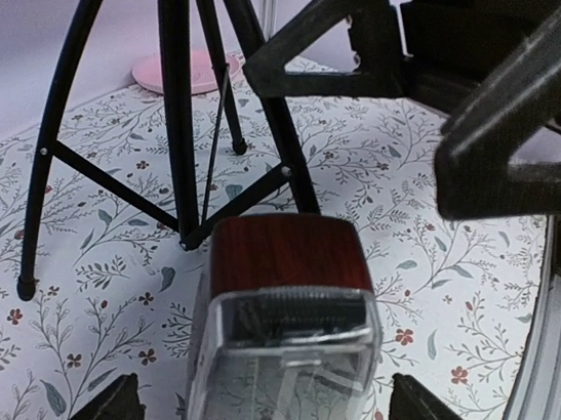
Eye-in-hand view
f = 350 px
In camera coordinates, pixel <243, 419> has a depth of 3 in.
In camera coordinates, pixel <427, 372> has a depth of 10 in.
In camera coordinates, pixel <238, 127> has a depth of 15 in.
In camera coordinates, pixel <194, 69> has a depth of 25 in.
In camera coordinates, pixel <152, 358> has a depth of 10 in.
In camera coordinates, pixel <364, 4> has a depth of 5 in.
